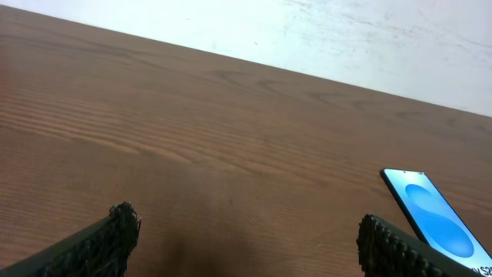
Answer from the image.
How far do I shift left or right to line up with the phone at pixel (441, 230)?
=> About 232 mm right.
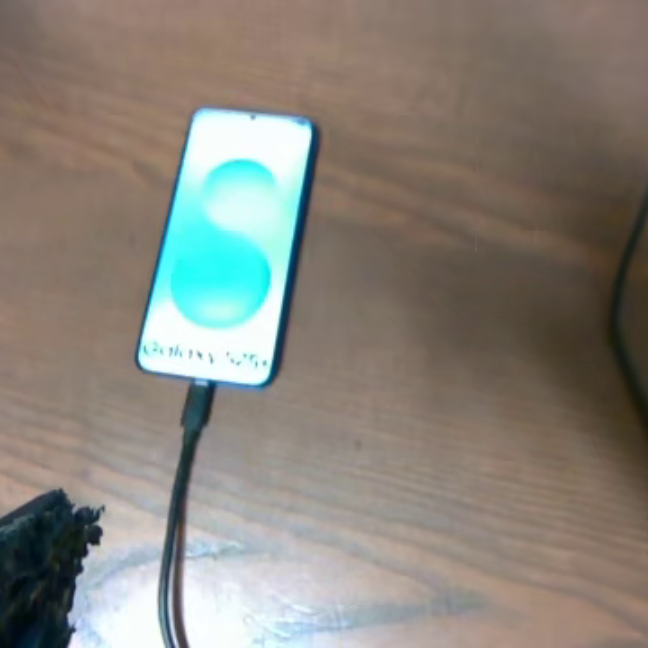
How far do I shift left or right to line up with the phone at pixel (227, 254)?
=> About 70 mm left.
